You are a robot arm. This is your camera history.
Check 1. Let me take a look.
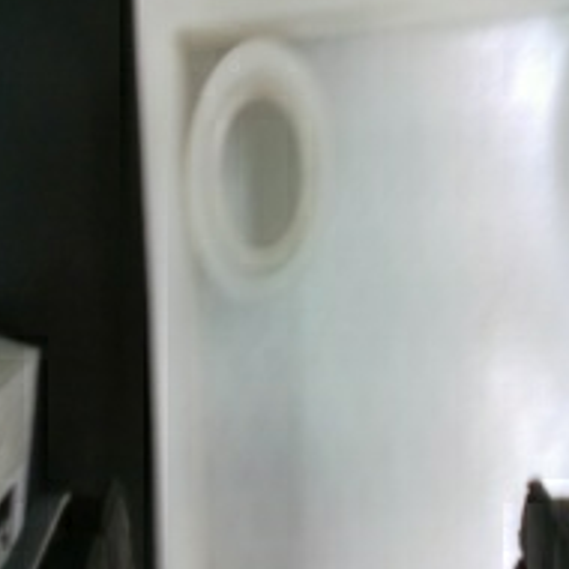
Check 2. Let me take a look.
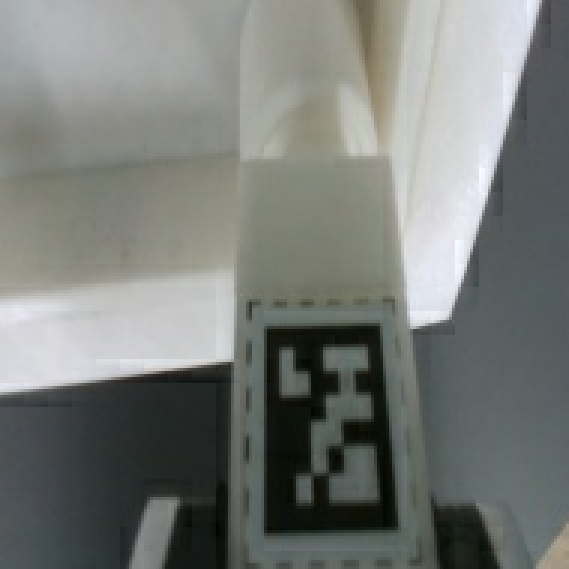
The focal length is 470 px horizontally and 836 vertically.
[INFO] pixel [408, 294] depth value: 0.142 m
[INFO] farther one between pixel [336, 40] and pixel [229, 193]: pixel [229, 193]
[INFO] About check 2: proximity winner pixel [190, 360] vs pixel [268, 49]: pixel [268, 49]
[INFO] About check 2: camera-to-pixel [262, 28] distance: 0.112 m
